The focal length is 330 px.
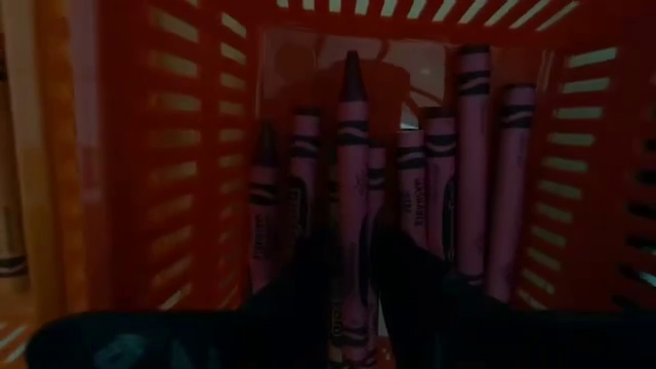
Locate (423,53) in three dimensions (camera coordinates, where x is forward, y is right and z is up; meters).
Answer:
(0.117, 0.033, 0.047)

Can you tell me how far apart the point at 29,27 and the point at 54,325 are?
87mm

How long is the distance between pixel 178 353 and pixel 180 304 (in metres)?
0.066

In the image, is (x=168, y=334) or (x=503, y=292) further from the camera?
(x=503, y=292)

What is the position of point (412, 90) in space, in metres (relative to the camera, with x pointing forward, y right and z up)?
(0.119, 0.030, 0.035)

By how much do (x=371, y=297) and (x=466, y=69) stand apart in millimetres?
81

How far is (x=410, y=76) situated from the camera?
118mm

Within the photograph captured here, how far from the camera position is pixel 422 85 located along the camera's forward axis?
11.9 centimetres

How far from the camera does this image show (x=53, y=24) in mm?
85

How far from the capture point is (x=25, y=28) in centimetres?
8.3

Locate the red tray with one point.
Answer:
(122, 154)

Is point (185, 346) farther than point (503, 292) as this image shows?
No

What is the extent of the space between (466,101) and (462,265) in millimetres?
58

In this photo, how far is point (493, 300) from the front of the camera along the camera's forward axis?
0.203 feet

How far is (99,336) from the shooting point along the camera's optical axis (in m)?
0.034

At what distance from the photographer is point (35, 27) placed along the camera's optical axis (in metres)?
0.083

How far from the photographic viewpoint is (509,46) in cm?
11.4
